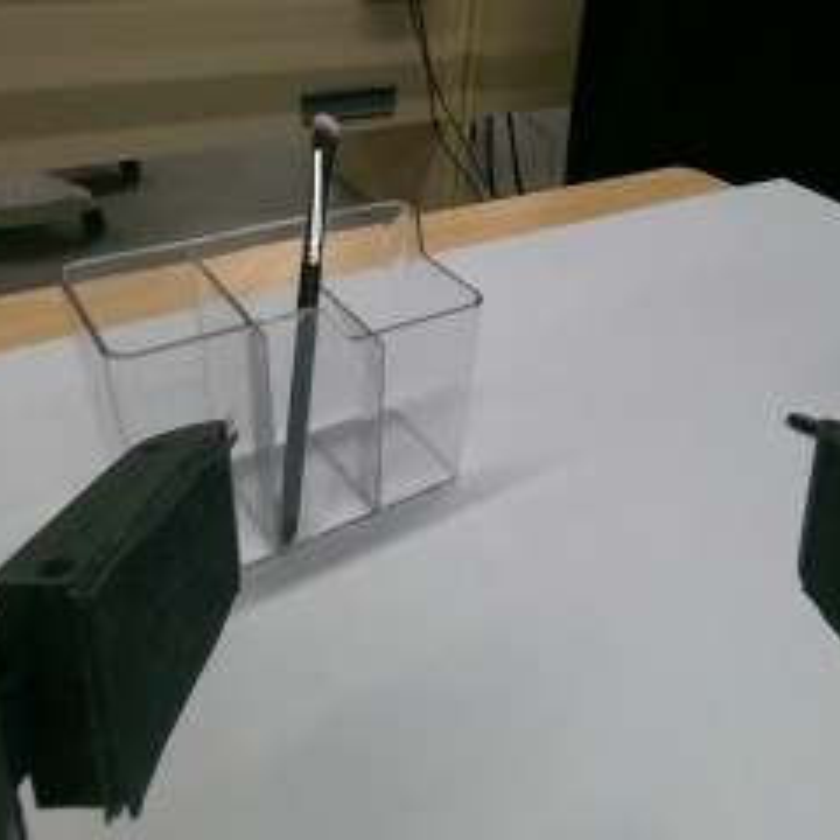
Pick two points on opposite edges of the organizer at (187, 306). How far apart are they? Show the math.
Actual size: about 11.3 cm
Edges: (258, 229), (318, 535)
Size in the image = sqrt((318 - 258)^2 + (535 - 229)^2) = 312 px
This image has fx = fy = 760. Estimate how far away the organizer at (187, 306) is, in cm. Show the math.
Depth = focal length * actual size / size in the image = 760 * 11.3 / 312 = 27.5 cm
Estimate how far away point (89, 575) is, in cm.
6.4
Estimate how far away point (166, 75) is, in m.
1.308
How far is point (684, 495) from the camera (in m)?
0.324
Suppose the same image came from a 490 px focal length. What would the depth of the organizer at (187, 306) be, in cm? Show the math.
Depth = focal length * actual size / size in the image = 490 * 11.3 / 312 = 17.7 cm
